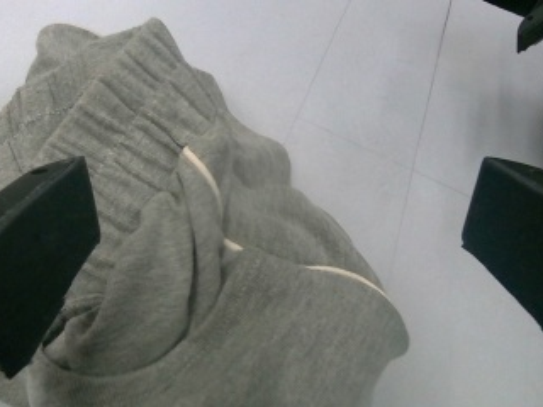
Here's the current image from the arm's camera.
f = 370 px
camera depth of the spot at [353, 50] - 31 cm
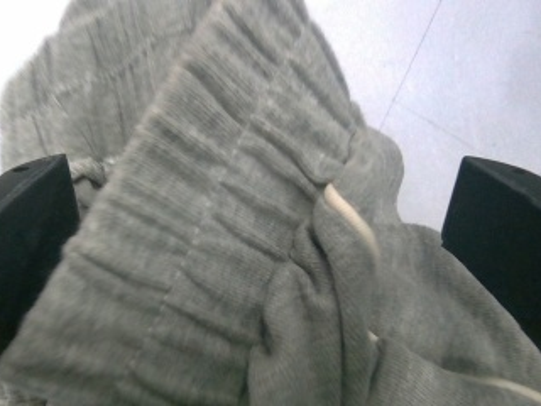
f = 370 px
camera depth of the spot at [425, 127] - 21 cm
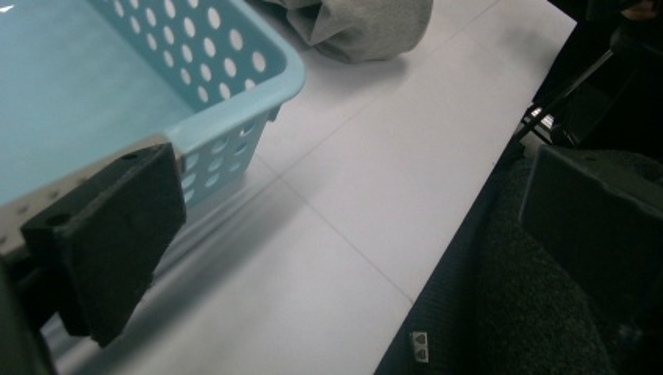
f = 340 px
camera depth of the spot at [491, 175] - 29 cm
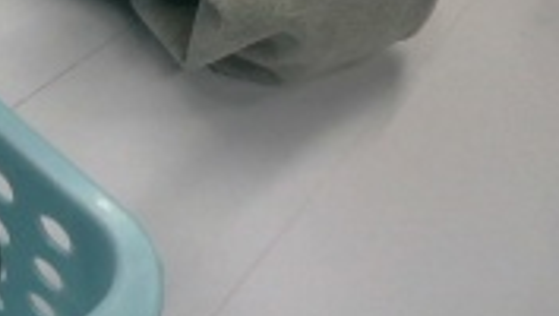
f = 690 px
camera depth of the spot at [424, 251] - 24 cm
